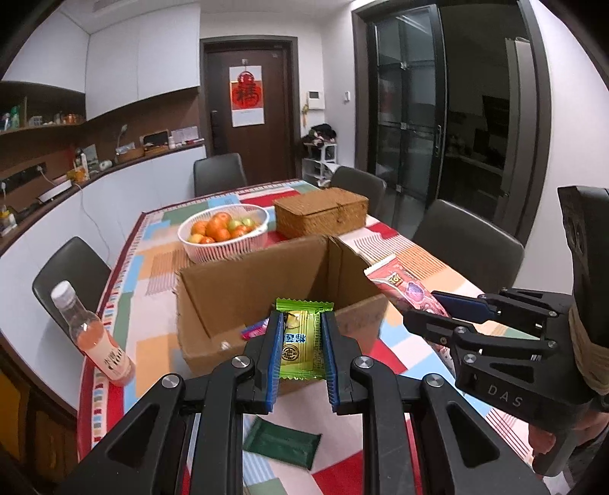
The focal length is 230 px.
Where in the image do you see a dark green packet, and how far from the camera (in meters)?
[282, 442], 0.222 meters

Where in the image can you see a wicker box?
(322, 211)

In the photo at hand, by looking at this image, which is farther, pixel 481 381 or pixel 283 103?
pixel 283 103

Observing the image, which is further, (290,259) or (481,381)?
(290,259)

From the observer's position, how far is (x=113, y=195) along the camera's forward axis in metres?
1.429

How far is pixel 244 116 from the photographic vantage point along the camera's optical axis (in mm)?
2021

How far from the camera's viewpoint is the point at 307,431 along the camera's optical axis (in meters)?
0.241

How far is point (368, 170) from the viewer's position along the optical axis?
1957 mm

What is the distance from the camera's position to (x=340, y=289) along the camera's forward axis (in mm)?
373

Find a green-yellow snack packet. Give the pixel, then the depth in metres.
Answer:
(302, 345), 0.118 metres

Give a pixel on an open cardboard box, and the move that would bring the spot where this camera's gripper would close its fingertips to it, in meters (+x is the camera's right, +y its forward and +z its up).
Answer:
(244, 293), offset (-0.088, 0.215, -0.018)

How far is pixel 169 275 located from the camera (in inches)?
20.94

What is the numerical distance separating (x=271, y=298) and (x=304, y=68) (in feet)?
8.107

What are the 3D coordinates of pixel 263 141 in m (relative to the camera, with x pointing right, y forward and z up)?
(-0.404, 2.249, 1.250)

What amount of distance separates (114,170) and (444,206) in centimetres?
217.2

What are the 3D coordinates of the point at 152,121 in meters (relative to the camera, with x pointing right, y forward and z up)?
(-1.336, 1.499, 1.227)

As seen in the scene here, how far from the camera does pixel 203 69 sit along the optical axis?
139.5cm

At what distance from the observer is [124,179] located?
1.425m

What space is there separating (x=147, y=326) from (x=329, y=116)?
2414 millimetres

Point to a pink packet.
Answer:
(253, 329)

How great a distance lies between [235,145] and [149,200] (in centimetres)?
104.2

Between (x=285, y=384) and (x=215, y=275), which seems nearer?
(x=285, y=384)
